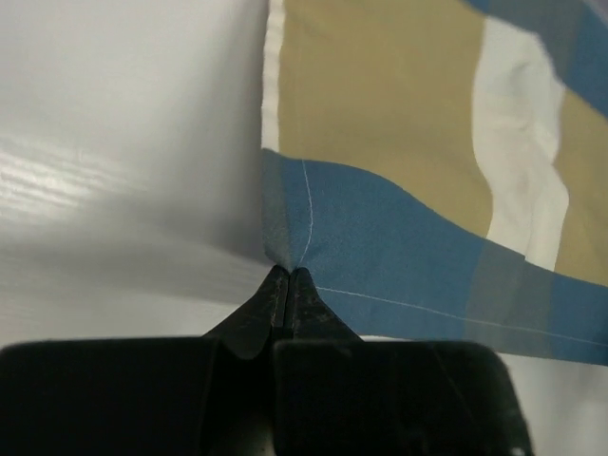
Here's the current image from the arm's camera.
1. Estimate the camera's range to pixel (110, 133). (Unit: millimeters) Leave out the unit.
188
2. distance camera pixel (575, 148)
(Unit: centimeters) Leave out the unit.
37.5
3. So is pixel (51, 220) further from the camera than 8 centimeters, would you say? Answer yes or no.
yes
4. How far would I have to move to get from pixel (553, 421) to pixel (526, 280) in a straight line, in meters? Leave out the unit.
0.179
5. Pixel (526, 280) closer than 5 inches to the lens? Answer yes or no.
no
